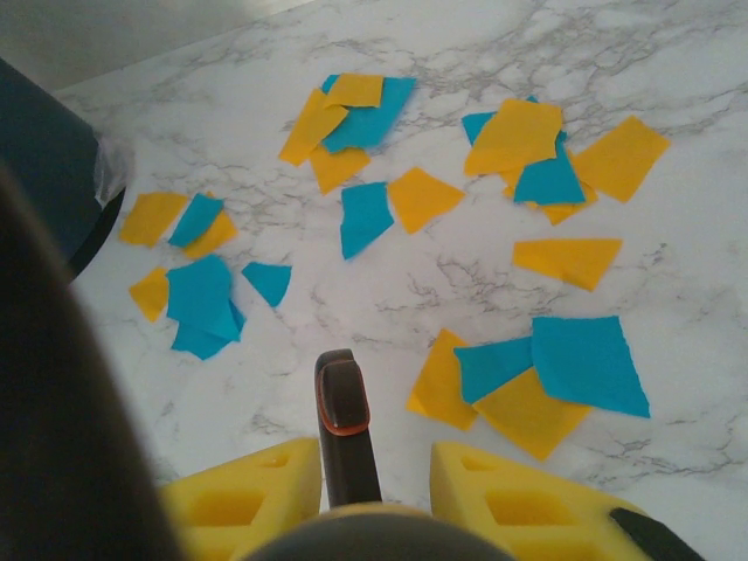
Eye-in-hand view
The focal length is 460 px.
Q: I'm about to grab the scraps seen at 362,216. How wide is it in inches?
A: 1.7 inches
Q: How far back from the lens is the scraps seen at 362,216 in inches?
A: 14.8 inches
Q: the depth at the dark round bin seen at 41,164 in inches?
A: 16.1 inches
